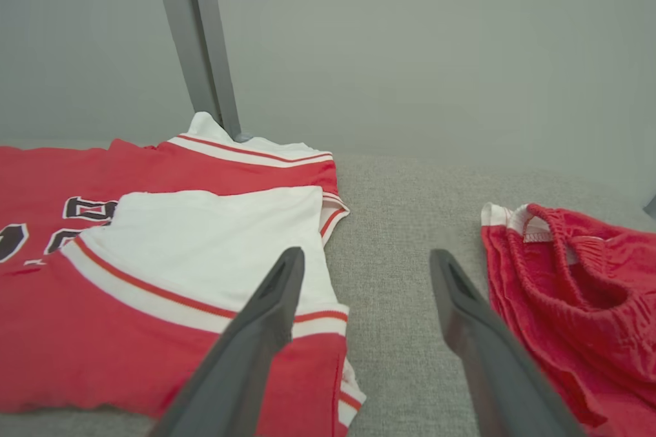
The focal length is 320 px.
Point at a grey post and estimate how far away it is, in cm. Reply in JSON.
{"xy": [203, 65], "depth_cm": 50.8}
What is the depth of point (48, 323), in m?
0.149
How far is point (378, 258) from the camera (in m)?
0.208
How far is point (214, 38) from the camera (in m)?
0.483
